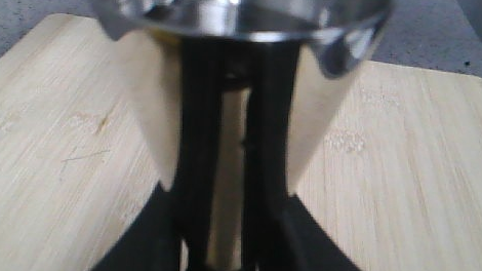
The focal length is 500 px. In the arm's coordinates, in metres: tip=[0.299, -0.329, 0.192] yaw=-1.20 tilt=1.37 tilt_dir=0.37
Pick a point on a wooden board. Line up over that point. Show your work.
Wooden board: pixel (30, 176)
Where the gripper would land: below the picture
Offset right in the picture ~ -0.076 m
Offset up in the picture ~ 0.073 m
Picture right, in the arm's axes = (cos(yaw), sin(yaw)) = (cos(-1.20), sin(-1.20)) = (0.362, -0.932)
Picture up, in the arm's axes = (-sin(yaw), cos(yaw)) = (0.932, 0.362)
Move = offset right * picture right + offset up * picture up = -0.076 * (0.362, -0.932) + 0.073 * (0.932, 0.362) = (0.041, 0.097) m
Goal = tip + move = (0.299, -0.329) + (0.041, 0.097) = (0.340, -0.232) m
Distance to move = sqrt(0.041**2 + 0.097**2) = 0.105 m
Already lined up (within 0.02 m)? 0.105 >= 0.02, so no
